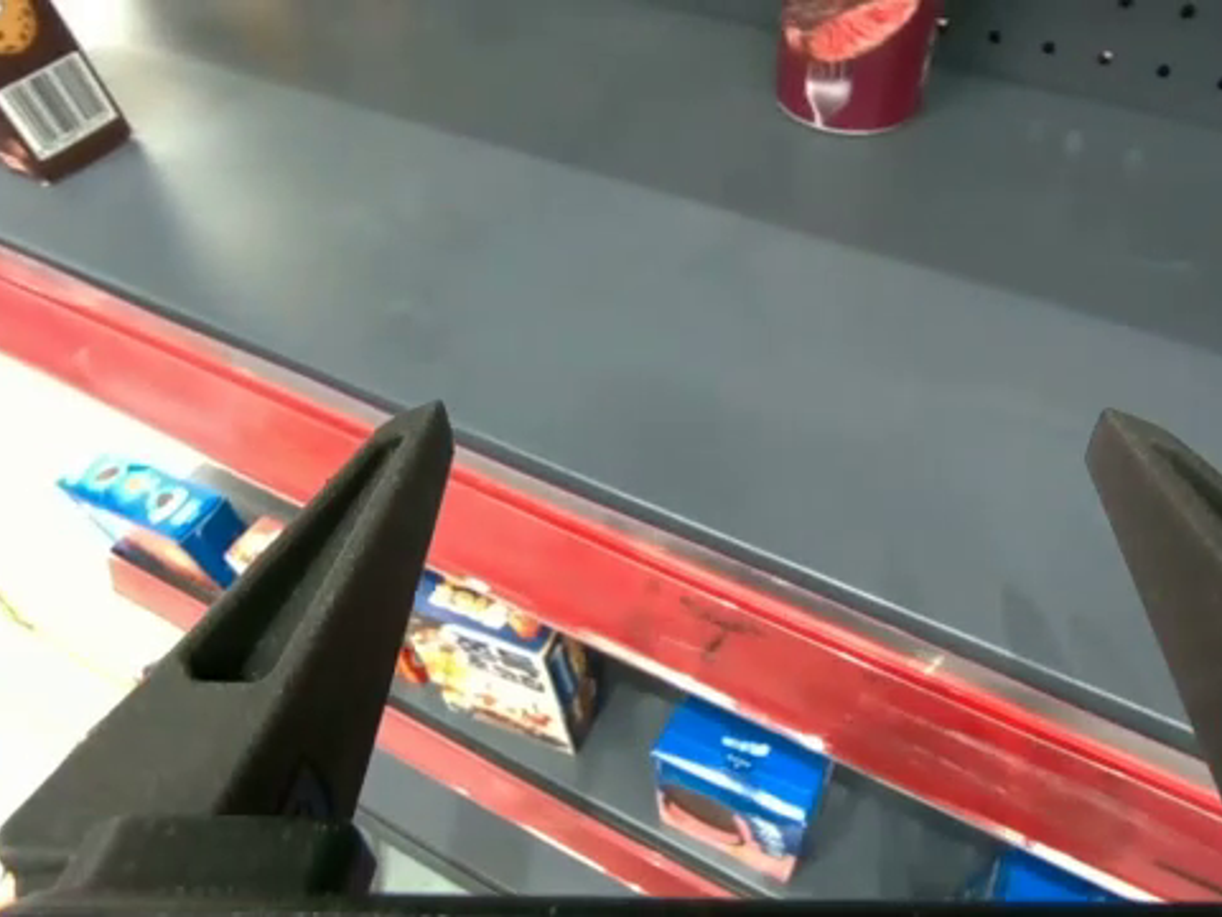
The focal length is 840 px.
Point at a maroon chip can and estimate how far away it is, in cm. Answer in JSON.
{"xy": [854, 42], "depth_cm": 34.6}
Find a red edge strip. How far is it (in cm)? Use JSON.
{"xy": [927, 734], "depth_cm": 21.2}
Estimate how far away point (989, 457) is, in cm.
25.6
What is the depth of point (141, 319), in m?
0.285
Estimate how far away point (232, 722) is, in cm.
7.0
